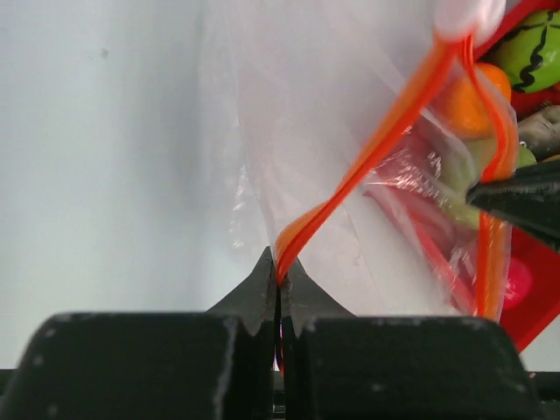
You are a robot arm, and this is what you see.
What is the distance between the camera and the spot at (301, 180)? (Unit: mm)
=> 377 mm.
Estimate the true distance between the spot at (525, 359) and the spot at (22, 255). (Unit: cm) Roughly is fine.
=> 63 cm.
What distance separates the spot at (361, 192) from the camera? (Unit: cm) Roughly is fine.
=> 39 cm.
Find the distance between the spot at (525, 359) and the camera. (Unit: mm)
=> 468 mm.
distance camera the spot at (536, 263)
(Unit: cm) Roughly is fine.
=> 42 cm.
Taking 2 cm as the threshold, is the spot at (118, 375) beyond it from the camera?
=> Yes.
